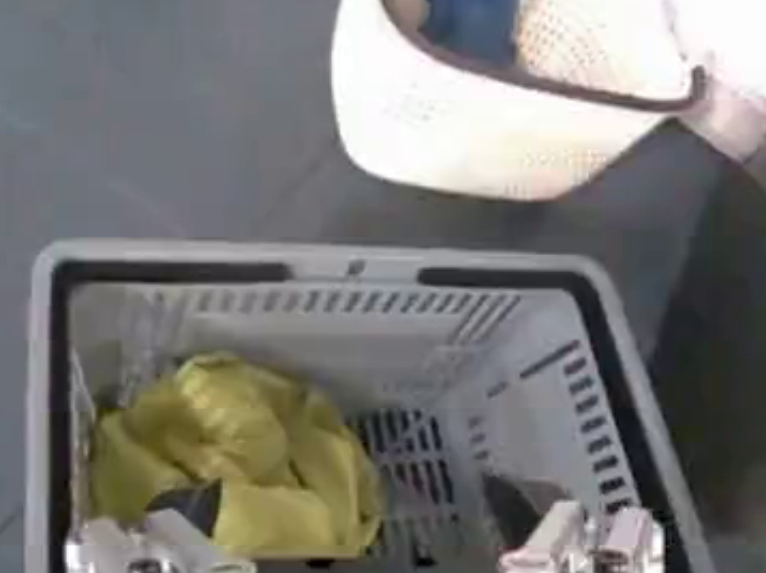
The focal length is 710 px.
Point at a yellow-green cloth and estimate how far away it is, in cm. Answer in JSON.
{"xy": [244, 475], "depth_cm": 54.6}
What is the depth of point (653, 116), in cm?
76.1
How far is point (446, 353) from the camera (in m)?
0.66
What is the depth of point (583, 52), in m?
0.97
